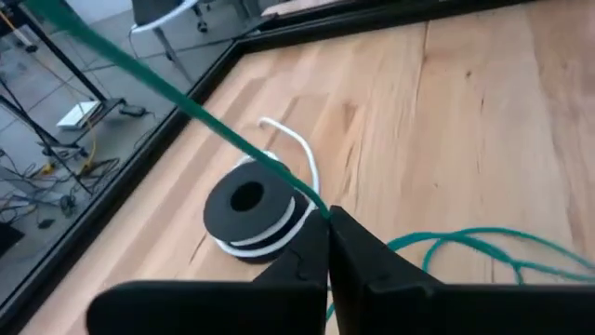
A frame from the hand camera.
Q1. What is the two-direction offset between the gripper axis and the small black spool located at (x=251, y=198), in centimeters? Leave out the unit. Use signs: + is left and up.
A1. 4.5, -3.6

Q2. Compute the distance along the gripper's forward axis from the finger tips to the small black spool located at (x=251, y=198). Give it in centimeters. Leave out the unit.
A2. 9.7

